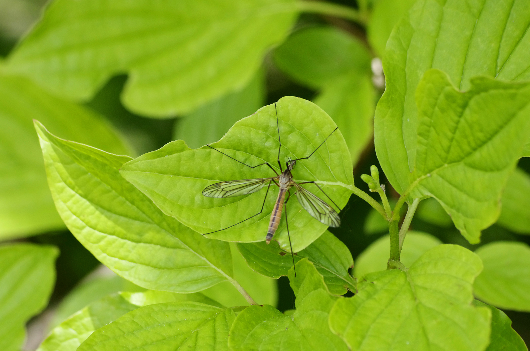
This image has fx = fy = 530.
Input: Estimate the distance between the camera and the large green leaf at [249, 147].
(A) 7.5 cm (B) 27.9 cm (C) 3.9 cm (D) 14.5 cm
Output: (D) 14.5 cm
Input: Determine whether the large green leaf at [249, 147] is wider than 6 cm.
(A) Yes (B) No
Output: (B) No
Input: How far off is the large green leaf at [249, 147] from the crane fly at [283, 193]?
(A) 3.2 cm (B) 1.7 cm
Output: (B) 1.7 cm
Input: how far away is the crane fly at [283, 193] from the camera in this shot
(A) 15.0 cm (B) 30.1 cm
Output: (A) 15.0 cm
Input: Does the crane fly at [283, 193] measure less than 6 cm from side to side?
(A) Yes (B) No
Output: (A) Yes
